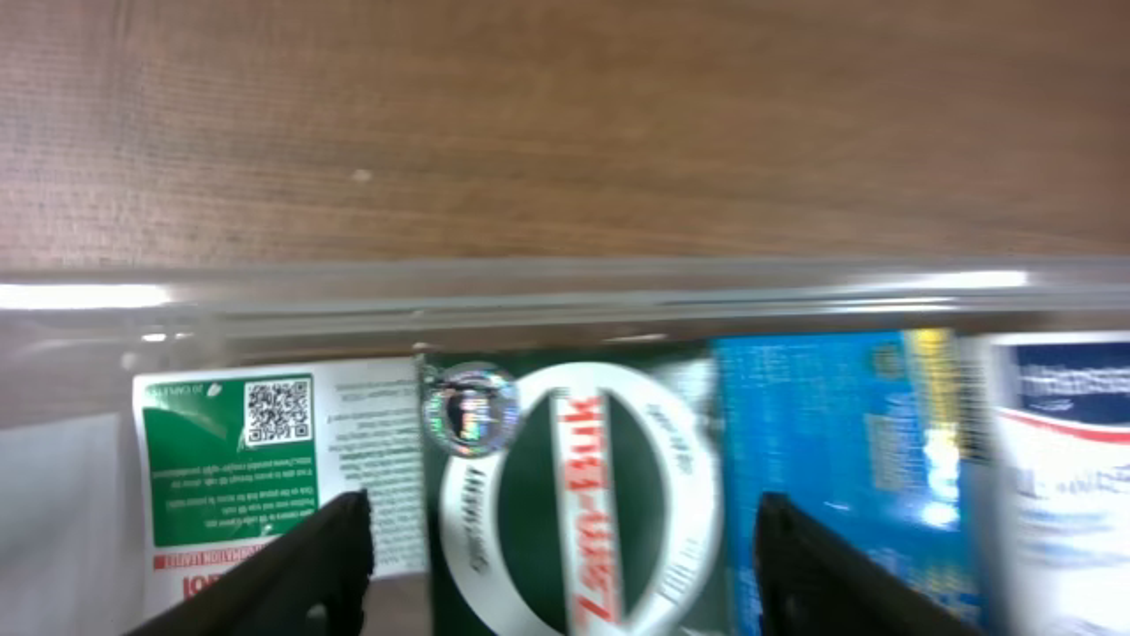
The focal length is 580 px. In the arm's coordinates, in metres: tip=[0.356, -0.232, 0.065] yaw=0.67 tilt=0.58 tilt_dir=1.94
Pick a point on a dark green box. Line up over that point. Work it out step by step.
Dark green box: at (565, 513)
Spot straight below the gripper: (544, 500)
Offset right in the picture ≈ 0.004 m
Offset up in the picture ≈ -0.003 m
Picture right, in the arm's axes = (cos(yaw), sin(yaw)) = (cos(0.67), sin(0.67)) = (0.784, 0.621)
Picture up, in the arm's axes = (-sin(yaw), cos(yaw)) = (-0.621, 0.784)
Move = offset right × picture right + offset up × picture up = 0.004 × (0.784, 0.621) + (-0.003) × (-0.621, 0.784) = (0.005, 0.000) m
Target = tip + move = (0.356, -0.232) + (0.005, 0.000) = (0.361, -0.232) m
Distance to move = √(0.005² + 0.000²) = 0.005 m
Already lined up (within 0.02 m)? 0.005 < 0.02, so yes
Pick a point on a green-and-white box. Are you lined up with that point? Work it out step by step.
Green-and-white box: at (248, 461)
Spot straight below the gripper: (544, 500)
Offset right in the picture ≈ -0.061 m
Offset up in the picture ≈ 0.005 m
Picture right, in the arm's axes = (cos(yaw), sin(yaw)) = (cos(0.67), sin(0.67)) = (0.784, 0.621)
Picture up, in the arm's axes = (-sin(yaw), cos(yaw)) = (-0.621, 0.784)
Move = offset right × picture right + offset up × picture up = -0.061 × (0.784, 0.621) + 0.005 × (-0.621, 0.784) = (-0.051, -0.034) m
Target = tip + move = (0.356, -0.232) + (-0.051, -0.034) = (0.305, -0.266) m
Distance to move = √((-0.051)² + (-0.034)²) = 0.061 m
Lined up (within 0.02 m)? 0.061 ≥ 0.02, so no
